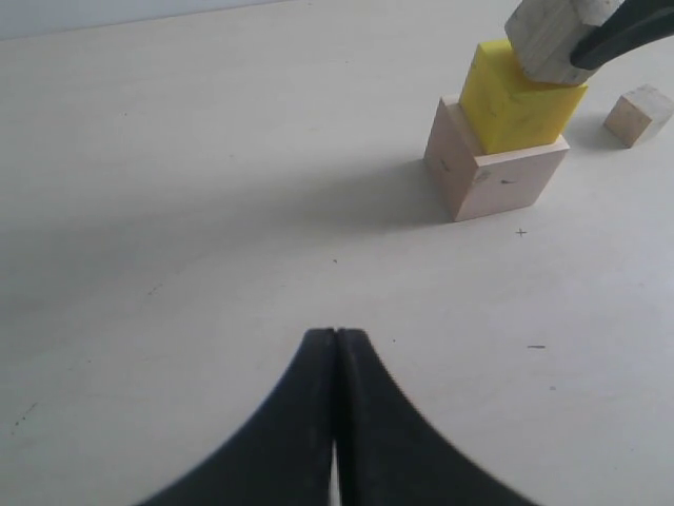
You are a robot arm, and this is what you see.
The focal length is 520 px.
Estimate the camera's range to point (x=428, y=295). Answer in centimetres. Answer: approximately 42 centimetres
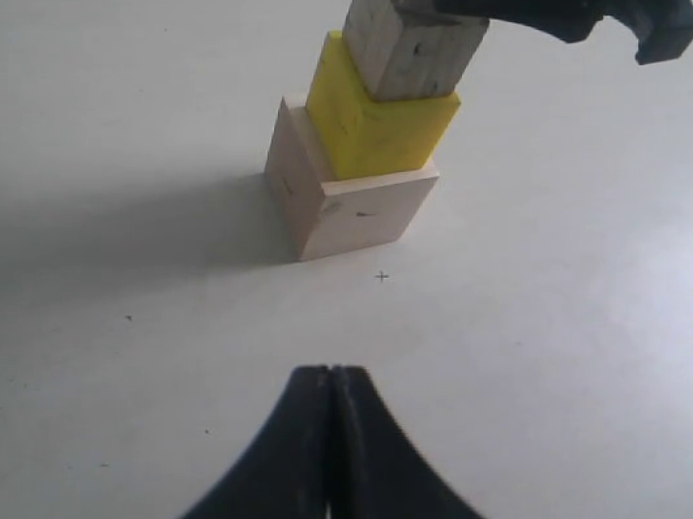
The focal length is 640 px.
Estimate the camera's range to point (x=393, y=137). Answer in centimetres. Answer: approximately 36 centimetres
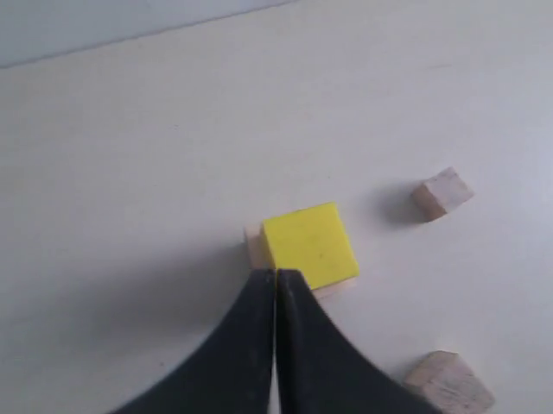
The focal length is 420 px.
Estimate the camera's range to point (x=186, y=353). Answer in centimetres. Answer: approximately 42 centimetres
